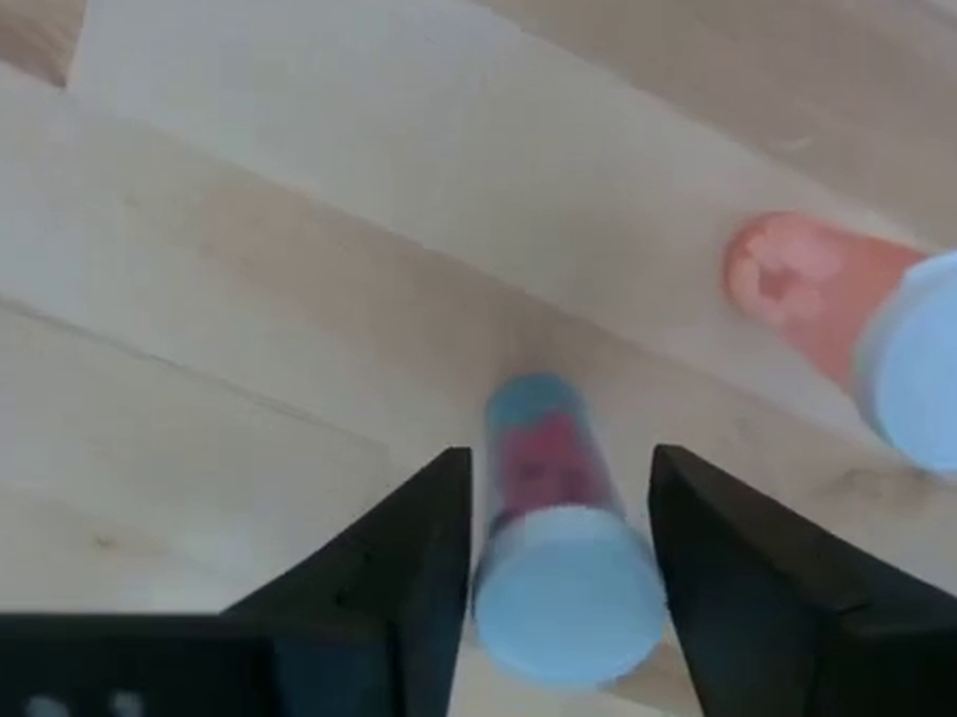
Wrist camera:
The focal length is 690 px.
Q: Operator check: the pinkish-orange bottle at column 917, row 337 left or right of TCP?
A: right
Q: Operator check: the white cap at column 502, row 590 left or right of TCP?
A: left
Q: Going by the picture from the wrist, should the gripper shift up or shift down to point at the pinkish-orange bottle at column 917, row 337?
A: up
